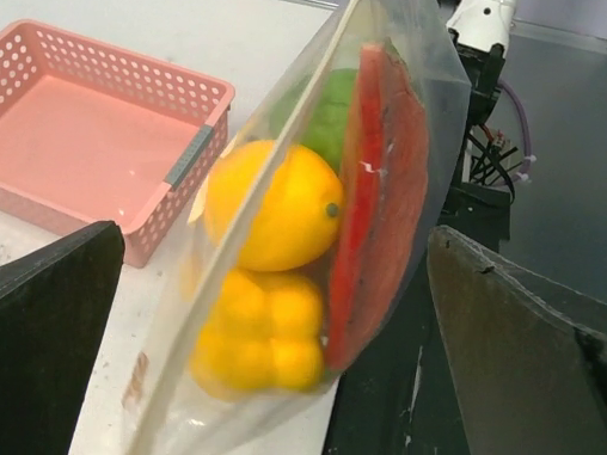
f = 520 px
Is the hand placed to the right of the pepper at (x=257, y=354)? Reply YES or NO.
YES
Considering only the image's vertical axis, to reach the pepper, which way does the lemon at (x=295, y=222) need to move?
down
